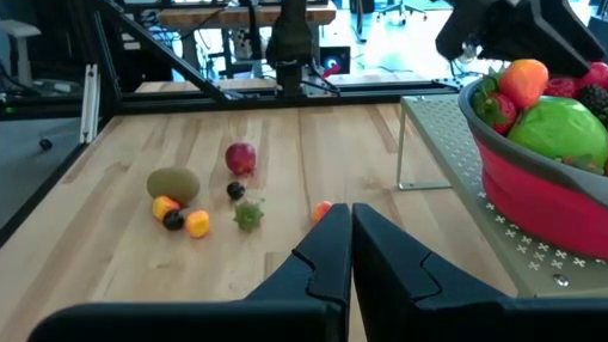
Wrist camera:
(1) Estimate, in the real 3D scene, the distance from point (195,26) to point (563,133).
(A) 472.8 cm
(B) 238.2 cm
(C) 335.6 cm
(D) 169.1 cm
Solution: D
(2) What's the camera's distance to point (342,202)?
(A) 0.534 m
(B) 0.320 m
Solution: A
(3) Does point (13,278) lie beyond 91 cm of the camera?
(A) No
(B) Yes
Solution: A
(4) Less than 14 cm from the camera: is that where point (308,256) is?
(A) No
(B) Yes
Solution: B
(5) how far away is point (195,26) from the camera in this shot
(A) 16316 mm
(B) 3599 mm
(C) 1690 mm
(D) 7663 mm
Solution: C
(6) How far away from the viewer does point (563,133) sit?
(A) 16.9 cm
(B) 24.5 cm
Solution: B
